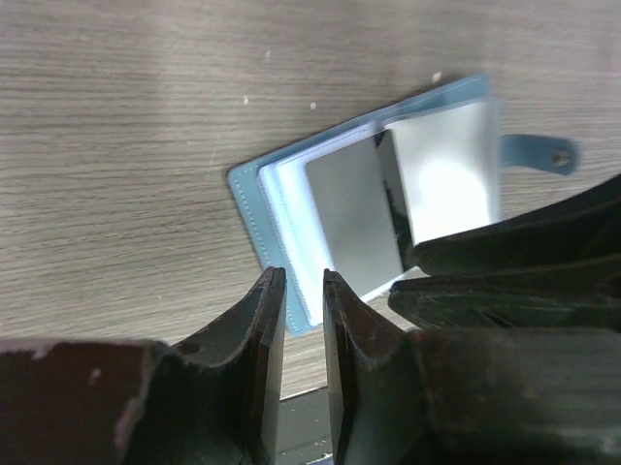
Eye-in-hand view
end effector tip to the blue card holder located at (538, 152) distance (cm) = 16.2
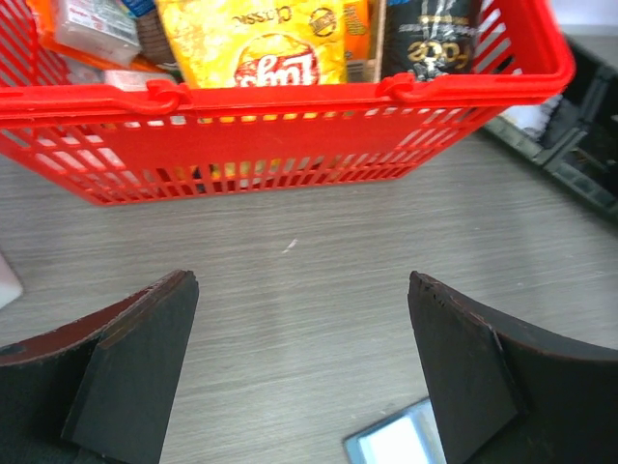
end effector tip to the slatted red basket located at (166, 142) distance (cm) = 20.0
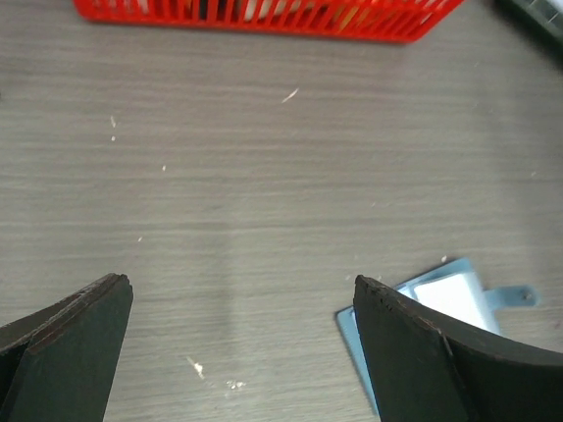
end effector tip to the blue card holder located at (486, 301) distance (cm) = 33.0
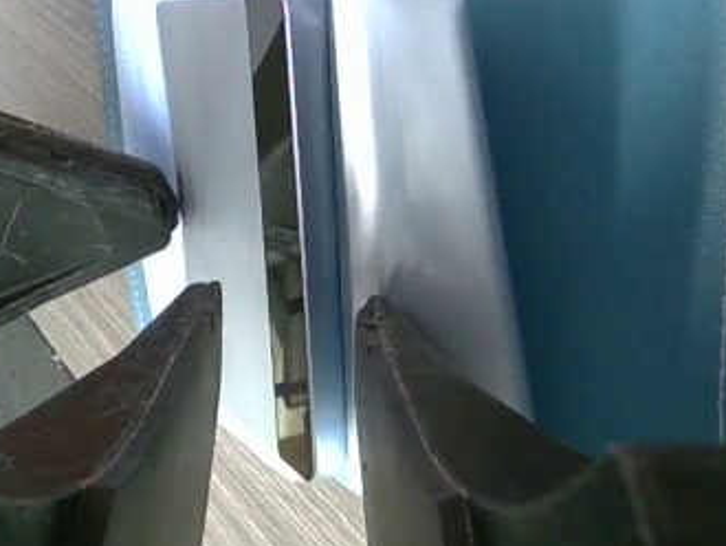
end effector tip to the blue card holder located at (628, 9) distance (cm) = 7.5
